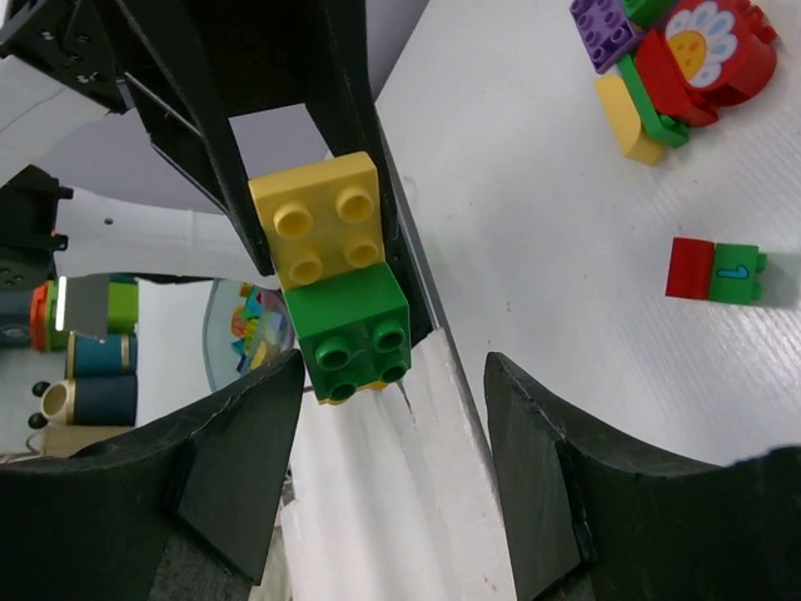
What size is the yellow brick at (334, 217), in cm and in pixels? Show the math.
True size ~ 3.0 cm
Edge pixels: (267, 235), (378, 206)
Size in pixels = sqrt((378 - 267)**2 + (235 - 206)**2) = 115 px
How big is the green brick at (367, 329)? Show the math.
True size ~ 3.0 cm
Edge pixels: (301, 349), (408, 317)
Size in pixels = sqrt((408 - 301)**2 + (349 - 317)**2) = 112 px
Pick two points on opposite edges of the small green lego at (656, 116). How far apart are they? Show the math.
True size ~ 6.5 cm
Edge pixels: (618, 68), (680, 145)
Size in pixels = sqrt((680 - 618)**2 + (145 - 68)**2) = 99 px
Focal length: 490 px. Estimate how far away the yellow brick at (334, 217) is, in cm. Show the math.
Distance = focal length * true size / size in pixels = 490 * 3.0 / 115 = 12.8 cm
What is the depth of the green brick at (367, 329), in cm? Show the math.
Distance = focal length * true size / size in pixels = 490 * 3.0 / 112 = 13.1 cm
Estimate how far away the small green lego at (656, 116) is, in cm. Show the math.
Distance = focal length * true size / size in pixels = 490 * 6.5 / 99 = 32.2 cm
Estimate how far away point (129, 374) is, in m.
2.266
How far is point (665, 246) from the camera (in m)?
0.318
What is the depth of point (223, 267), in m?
0.471
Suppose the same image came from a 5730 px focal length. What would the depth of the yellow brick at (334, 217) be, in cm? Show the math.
Distance = focal length * true size / size in pixels = 5730 * 3.0 / 115 = 149.5 cm
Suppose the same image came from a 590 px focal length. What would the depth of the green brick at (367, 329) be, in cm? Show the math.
Distance = focal length * true size / size in pixels = 590 * 3.0 / 112 = 15.8 cm
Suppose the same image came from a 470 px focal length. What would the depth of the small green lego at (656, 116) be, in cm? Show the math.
Distance = focal length * true size / size in pixels = 470 * 6.5 / 99 = 30.9 cm
